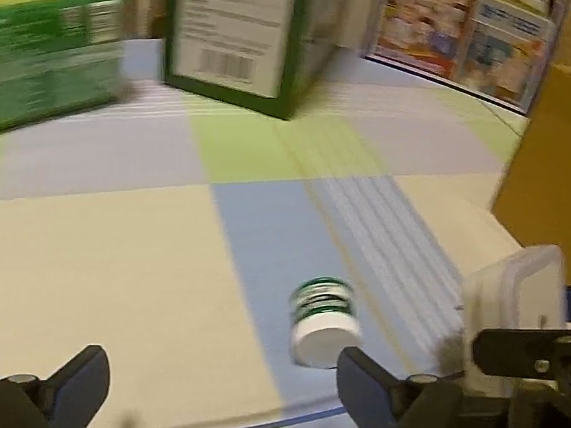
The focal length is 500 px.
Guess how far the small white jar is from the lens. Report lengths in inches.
8
